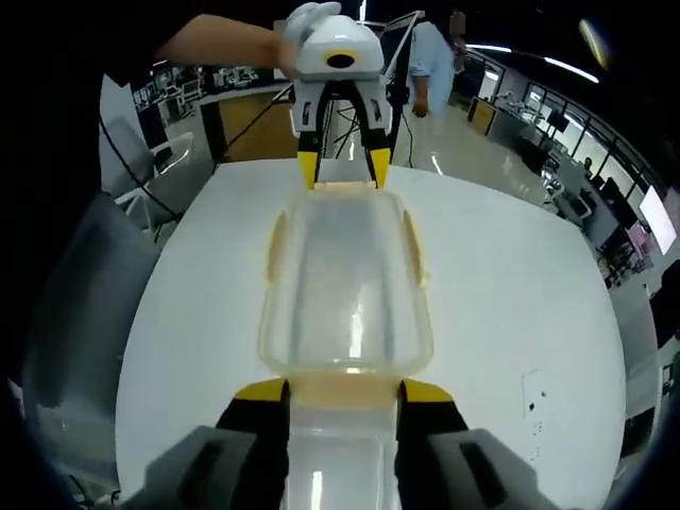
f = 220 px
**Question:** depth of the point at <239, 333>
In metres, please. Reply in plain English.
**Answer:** In this image, the depth of the point at <239, 333> is roughly 0.237 m.

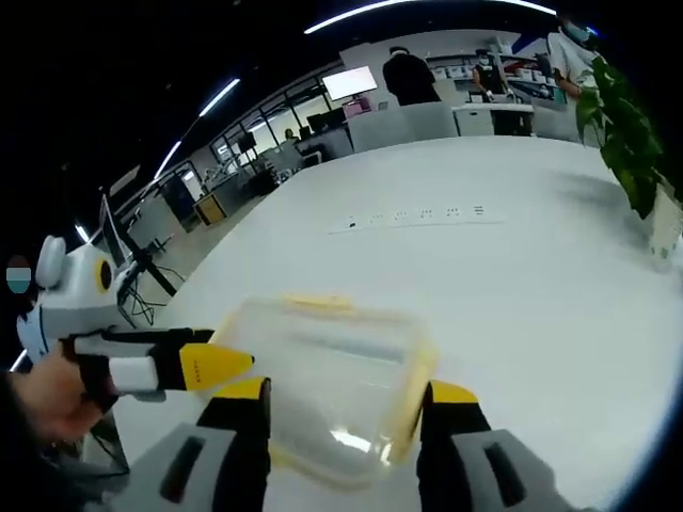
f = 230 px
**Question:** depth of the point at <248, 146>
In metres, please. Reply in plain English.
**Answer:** In this image, the depth of the point at <248, 146> is roughly 3.782 m.

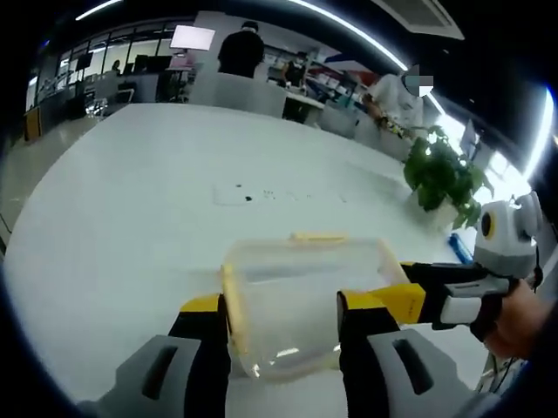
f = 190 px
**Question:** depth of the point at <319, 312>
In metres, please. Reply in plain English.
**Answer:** In this image, the depth of the point at <319, 312> is roughly 0.169 m.

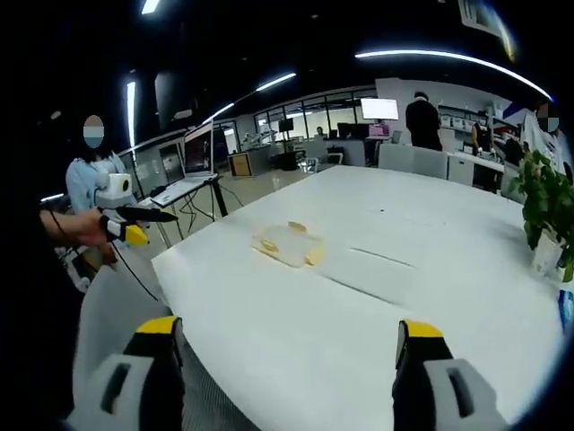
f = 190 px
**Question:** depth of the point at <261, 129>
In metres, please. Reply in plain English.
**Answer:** In this image, the depth of the point at <261, 129> is roughly 5.800 m.

